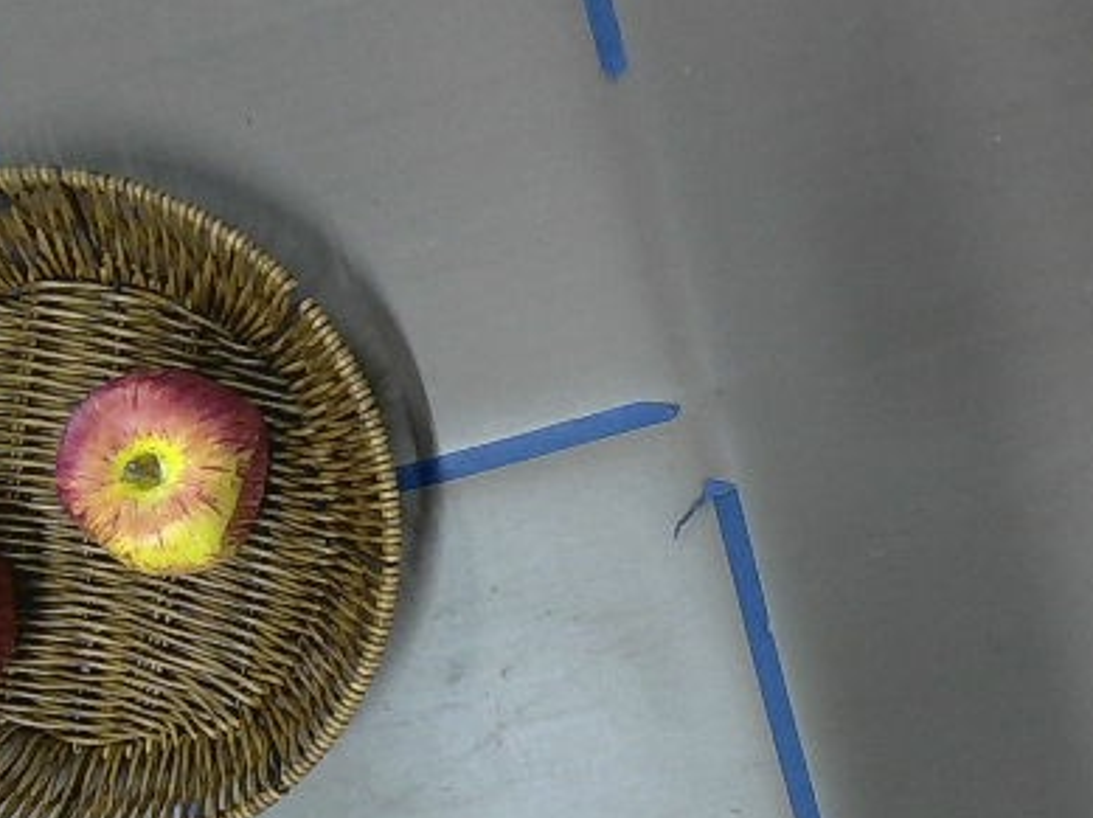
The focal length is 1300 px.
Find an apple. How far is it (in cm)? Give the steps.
Pixel: (164, 456)
Edges: (125, 561), (199, 375)
Size in pixels = sqrt((199 - 125)^2 + (561 - 375)^2) = 200 px
Actual size: about 6.6 cm
Depth = focal length * actual size / size in pixels = 1300 * 6.6 / 200 = 42.9 cm
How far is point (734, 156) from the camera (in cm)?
47.1
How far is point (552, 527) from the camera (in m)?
0.490
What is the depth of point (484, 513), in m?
0.490
